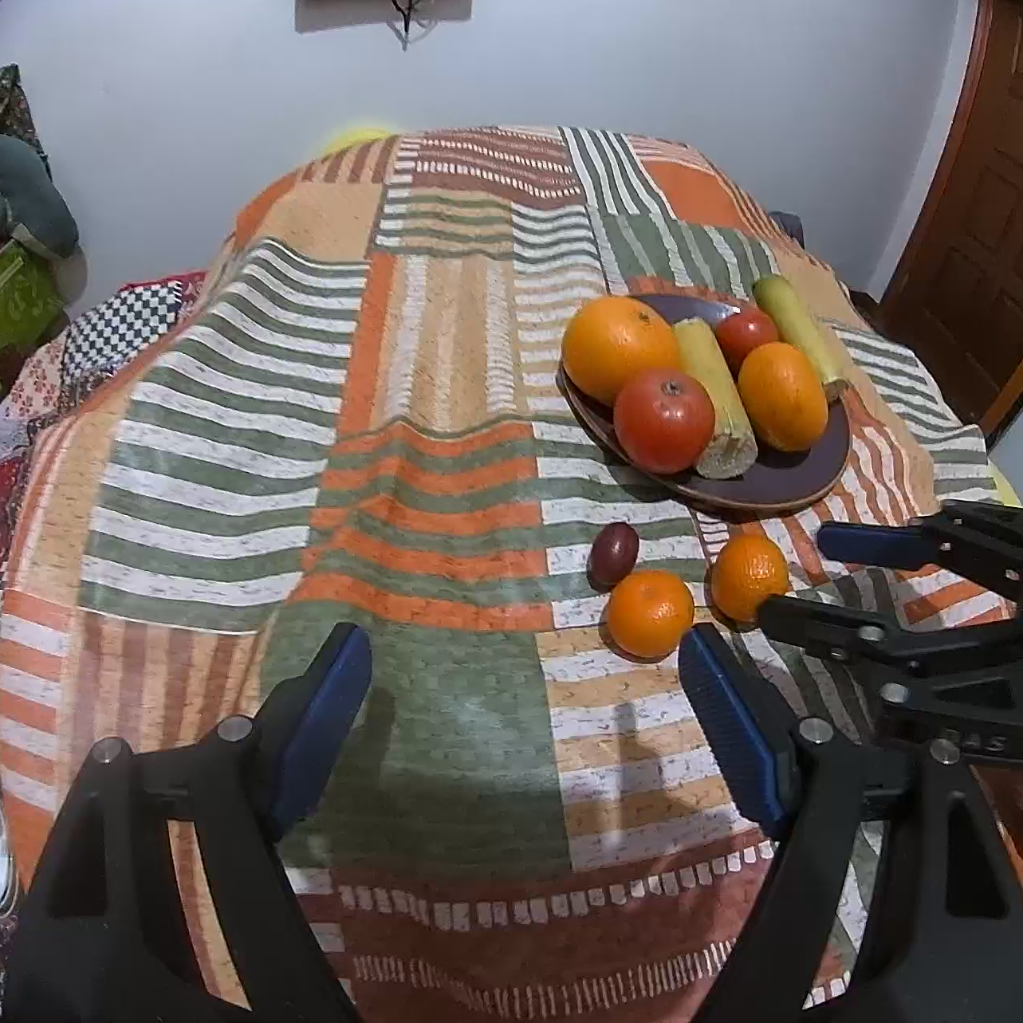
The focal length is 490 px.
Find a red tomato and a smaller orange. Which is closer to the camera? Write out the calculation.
Red tomato: at (665, 416), depth ≈ 20.5 cm
Smaller orange: at (651, 603), depth ≈ 17.4 cm
Comparison: 17.4 < 20.5
Closer: smaller orange
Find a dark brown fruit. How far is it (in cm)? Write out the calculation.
Pixel: (611, 556)
Opposite edges: (606, 588), (620, 521)
Size in the image = √((620 - 606)² + (588 - 521)²) = 68 px
True size ≈ 2.8 cm
Depth = focal length · true size / size in the image = 490 · 2.8 / 68 = 20.2 cm
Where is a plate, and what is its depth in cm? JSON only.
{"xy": [784, 481], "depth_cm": 24.8}
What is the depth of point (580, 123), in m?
1.02
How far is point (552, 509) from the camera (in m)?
0.23
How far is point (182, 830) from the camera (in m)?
0.11
